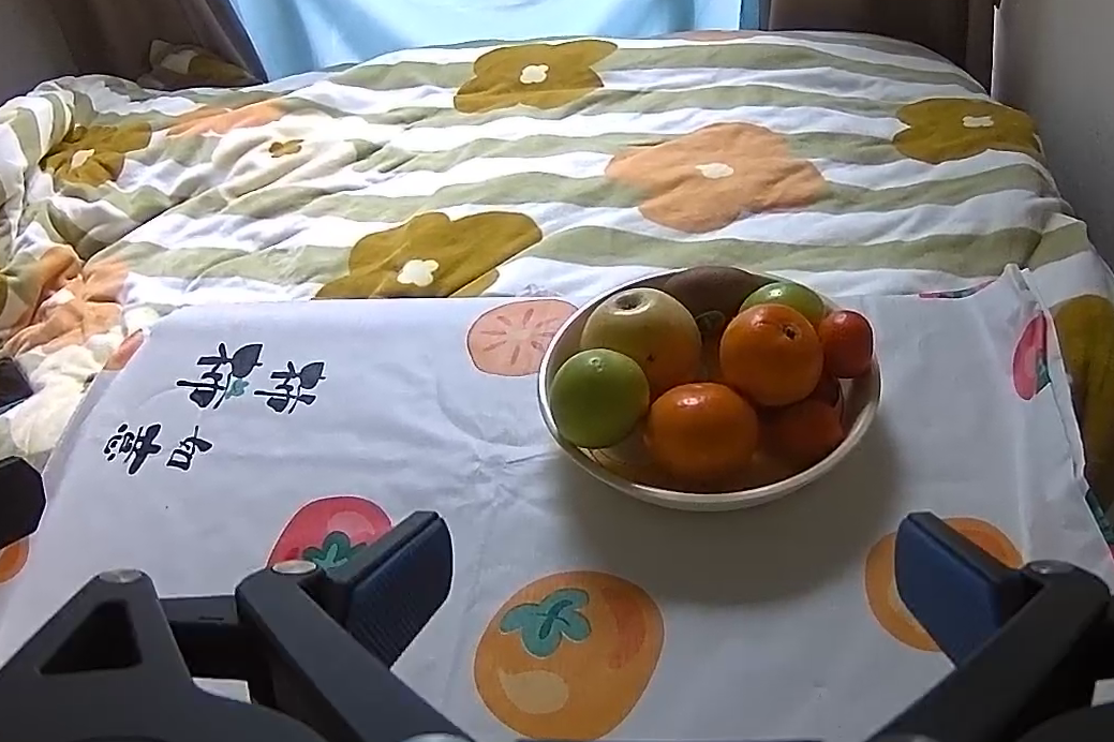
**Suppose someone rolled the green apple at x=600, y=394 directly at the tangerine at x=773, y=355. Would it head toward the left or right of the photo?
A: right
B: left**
A

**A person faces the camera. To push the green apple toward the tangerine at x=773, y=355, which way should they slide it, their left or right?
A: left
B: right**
A

